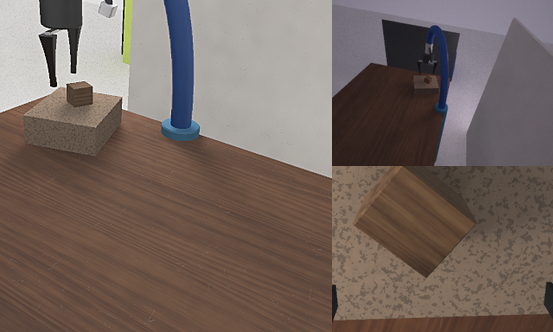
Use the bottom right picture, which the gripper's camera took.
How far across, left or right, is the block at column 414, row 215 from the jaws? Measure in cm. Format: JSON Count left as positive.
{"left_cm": 1.2}

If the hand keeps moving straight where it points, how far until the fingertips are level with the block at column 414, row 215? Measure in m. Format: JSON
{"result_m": 0.011}

